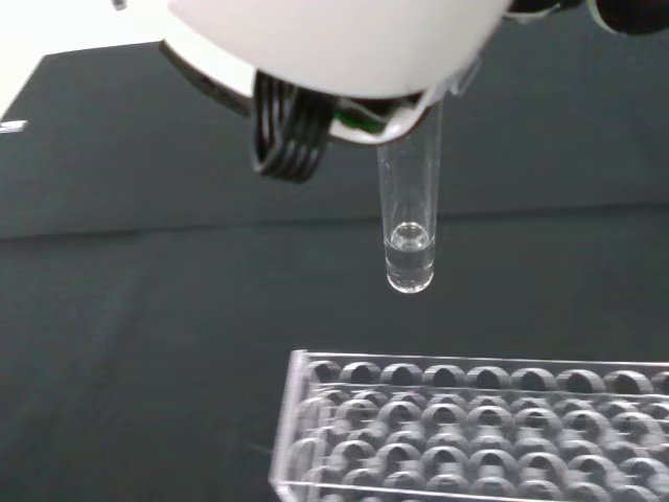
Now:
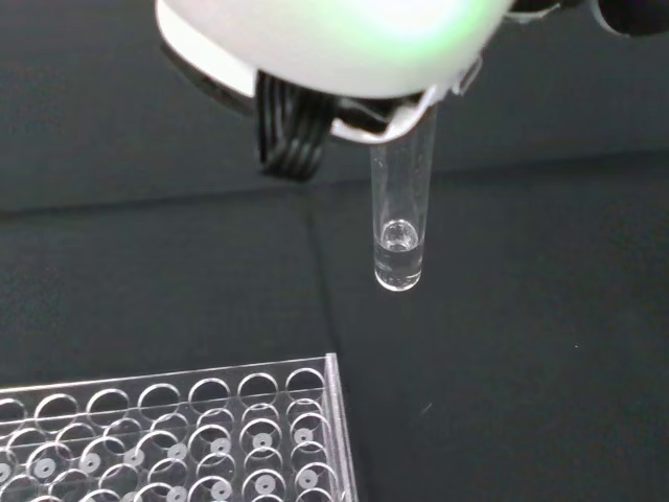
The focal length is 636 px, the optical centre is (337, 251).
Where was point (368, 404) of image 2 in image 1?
out of view
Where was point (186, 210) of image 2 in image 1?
[543, 221]
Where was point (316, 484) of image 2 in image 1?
out of view
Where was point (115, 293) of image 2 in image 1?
[486, 291]
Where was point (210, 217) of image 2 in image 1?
[568, 227]
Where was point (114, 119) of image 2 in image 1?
[467, 139]
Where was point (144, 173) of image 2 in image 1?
[500, 186]
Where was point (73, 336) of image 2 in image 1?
[454, 324]
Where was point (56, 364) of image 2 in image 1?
[443, 347]
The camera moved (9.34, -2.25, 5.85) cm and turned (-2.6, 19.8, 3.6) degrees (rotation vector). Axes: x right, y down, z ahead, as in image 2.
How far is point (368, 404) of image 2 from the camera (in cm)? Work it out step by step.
Same point in image 1: out of view, so can't triangulate
Depth by eye ≈ 39.4 cm
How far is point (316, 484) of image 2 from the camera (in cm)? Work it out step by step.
Same point in image 1: out of view, so can't triangulate
Depth by eye ≈ 35.9 cm
